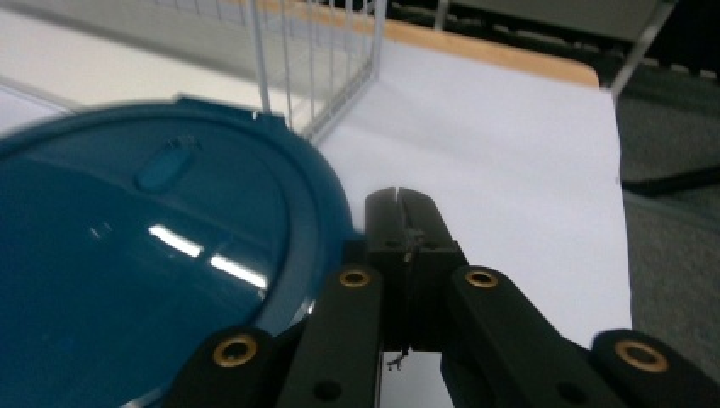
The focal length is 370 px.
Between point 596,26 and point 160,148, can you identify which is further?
point 596,26

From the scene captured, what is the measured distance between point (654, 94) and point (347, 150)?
1687 millimetres

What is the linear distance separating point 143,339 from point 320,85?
228 millimetres

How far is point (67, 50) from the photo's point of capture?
29.4 centimetres

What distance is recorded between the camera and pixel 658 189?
1.036m

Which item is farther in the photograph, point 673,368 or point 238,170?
point 238,170

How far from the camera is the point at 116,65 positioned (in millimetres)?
282

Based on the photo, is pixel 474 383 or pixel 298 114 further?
pixel 298 114

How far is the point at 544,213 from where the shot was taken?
0.218m

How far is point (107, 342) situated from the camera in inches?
3.26

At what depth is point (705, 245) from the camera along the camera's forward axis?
0.937 meters

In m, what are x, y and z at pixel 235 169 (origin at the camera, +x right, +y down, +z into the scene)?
(-0.042, -0.012, 0.125)

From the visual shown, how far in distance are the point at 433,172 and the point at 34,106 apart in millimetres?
288

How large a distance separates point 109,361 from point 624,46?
169.1cm

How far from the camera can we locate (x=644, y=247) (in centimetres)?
92.5

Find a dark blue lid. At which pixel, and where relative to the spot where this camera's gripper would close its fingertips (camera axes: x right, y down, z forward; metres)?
[153, 255], offset (-0.062, 0.007, -0.017)

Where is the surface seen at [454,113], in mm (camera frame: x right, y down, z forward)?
(73, -70, 285)

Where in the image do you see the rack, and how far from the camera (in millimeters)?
[315,51], 312 millimeters

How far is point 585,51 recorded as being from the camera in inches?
57.60
